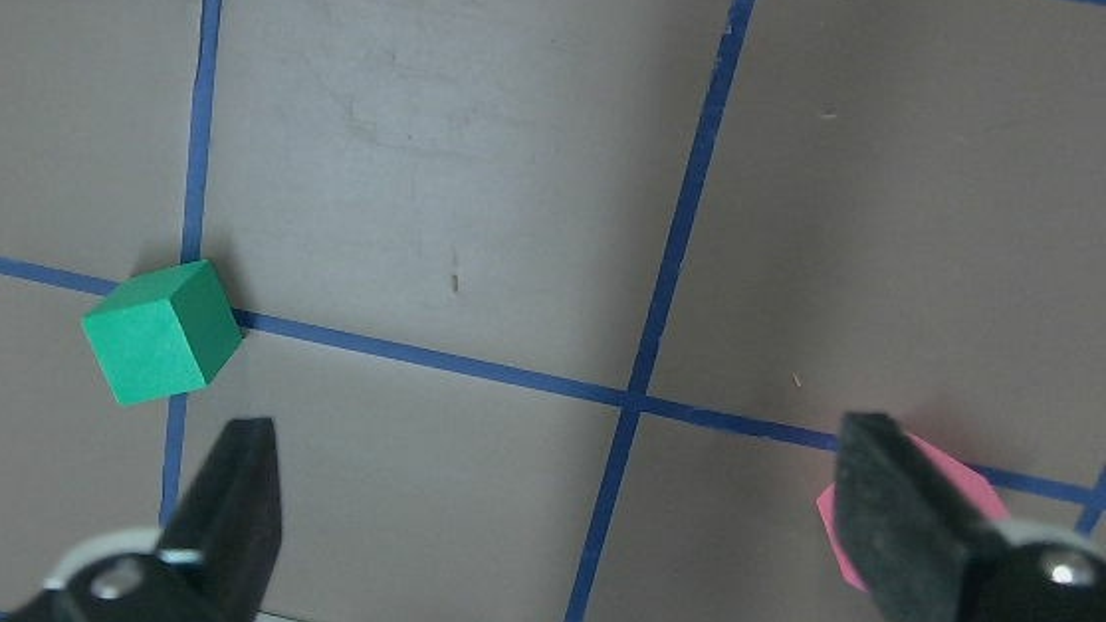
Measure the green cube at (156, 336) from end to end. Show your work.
Actual span: about 6.6 cm
Edge pixels: (98, 361), (228, 307)
Apparent span = sqrt((228 - 98)^2 + (361 - 307)^2) = 141 px
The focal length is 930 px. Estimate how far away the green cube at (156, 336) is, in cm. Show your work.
Distance from the camera = focal length * actual span / apparent span = 930 * 6.6 / 141 = 43.5 cm
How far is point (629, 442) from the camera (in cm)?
48.8
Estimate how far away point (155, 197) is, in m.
0.472
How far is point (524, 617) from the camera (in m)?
0.532
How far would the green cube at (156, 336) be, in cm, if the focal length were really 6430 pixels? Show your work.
Distance from the camera = focal length * actual span / apparent span = 6430 * 6.6 / 141 = 301.0 cm
